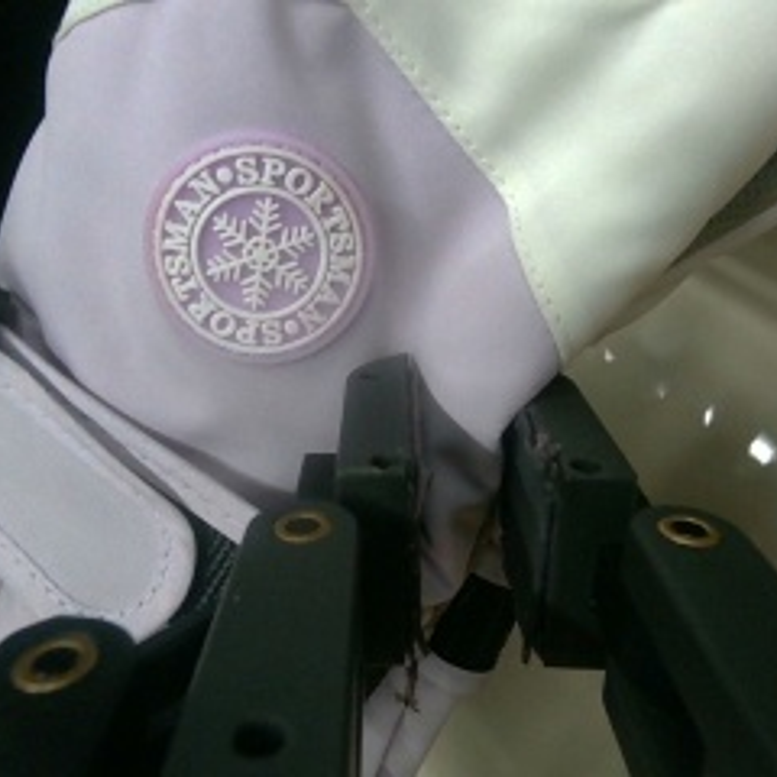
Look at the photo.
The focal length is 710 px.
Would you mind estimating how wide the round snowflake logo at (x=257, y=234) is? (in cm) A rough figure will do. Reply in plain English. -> About 3 centimetres.
